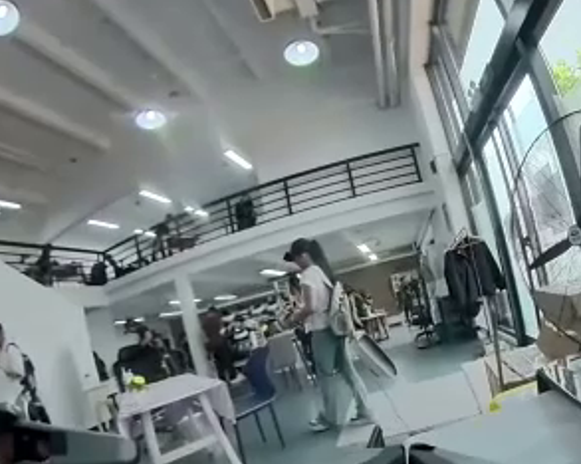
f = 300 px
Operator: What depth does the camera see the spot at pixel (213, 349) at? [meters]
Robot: Approximately 5.21 m
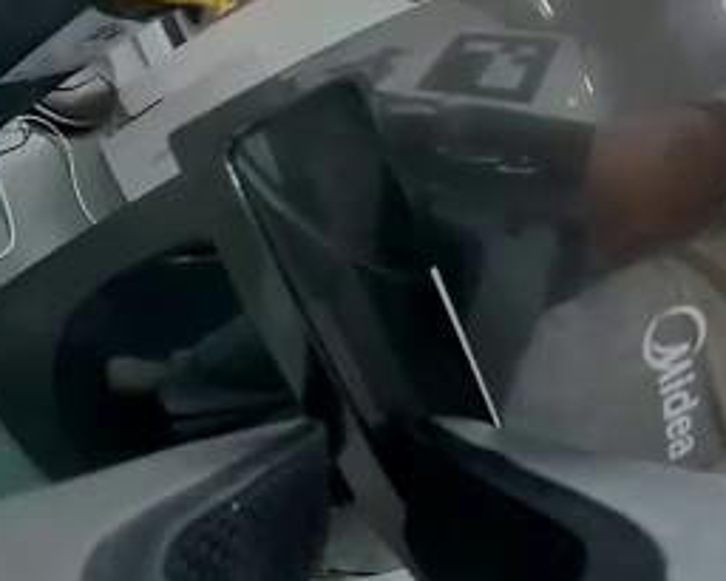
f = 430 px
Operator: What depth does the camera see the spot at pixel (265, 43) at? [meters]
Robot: Approximately 0.92 m
